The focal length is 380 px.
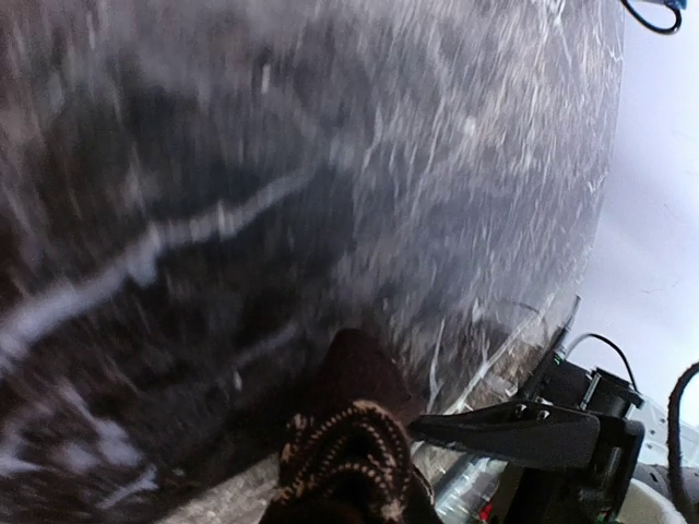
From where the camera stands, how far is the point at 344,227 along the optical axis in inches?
3.49

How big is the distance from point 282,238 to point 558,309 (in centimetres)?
43.3

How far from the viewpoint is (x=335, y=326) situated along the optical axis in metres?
0.099

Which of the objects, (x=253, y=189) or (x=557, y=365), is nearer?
(x=253, y=189)

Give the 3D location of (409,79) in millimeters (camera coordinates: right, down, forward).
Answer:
(17, -47, 87)

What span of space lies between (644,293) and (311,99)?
0.674 m

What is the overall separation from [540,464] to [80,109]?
0.152 metres

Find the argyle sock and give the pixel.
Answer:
(350, 460)

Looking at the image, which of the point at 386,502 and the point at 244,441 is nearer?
the point at 386,502

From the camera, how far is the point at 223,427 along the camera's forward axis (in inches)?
3.21

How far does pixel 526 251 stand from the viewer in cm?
20.9

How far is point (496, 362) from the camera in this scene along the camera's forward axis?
246mm

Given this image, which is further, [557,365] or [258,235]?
[557,365]

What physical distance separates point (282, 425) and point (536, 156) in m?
0.174

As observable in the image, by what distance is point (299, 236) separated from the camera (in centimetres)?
8.0

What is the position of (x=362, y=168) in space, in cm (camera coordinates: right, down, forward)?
(0.5, -2.2, 8.6)

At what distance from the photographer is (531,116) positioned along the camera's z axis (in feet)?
0.505

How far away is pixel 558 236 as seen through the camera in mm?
269
